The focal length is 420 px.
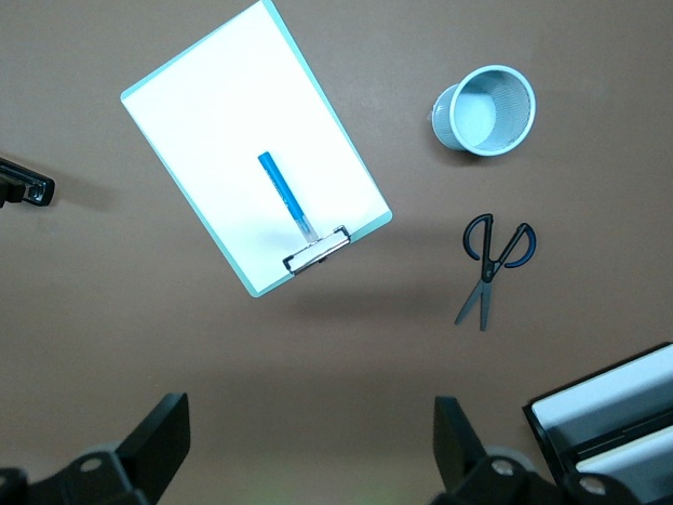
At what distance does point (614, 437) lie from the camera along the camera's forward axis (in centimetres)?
50.4

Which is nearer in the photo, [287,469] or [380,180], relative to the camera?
[380,180]

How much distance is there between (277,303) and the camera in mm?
581

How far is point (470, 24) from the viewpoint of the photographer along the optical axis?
500 mm

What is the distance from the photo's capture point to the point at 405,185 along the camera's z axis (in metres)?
0.543

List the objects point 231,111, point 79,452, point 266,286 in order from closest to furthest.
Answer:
1. point 231,111
2. point 266,286
3. point 79,452

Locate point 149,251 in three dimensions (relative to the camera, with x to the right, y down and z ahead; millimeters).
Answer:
(-253, -1, 568)

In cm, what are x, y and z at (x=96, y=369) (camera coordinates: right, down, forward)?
(-34.9, 17.0, 60.8)

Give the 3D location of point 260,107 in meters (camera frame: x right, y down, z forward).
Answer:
(-0.094, -0.181, 0.524)

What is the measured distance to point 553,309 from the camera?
57.6cm

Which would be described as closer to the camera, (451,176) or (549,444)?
(451,176)

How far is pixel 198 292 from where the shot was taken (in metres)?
0.580

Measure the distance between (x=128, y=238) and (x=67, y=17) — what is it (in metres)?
0.274

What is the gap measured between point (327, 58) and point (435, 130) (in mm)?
159

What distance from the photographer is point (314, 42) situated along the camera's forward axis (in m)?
0.508

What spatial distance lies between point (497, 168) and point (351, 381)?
1.168 feet

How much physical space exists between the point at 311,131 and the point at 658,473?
0.590m

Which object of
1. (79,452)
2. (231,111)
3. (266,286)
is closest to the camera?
(231,111)

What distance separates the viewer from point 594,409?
0.580 metres

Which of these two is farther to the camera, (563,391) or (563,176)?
(563,391)

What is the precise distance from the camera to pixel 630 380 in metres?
0.572

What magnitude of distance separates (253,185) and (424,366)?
1.137 feet

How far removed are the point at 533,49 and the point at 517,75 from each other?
0.120 m
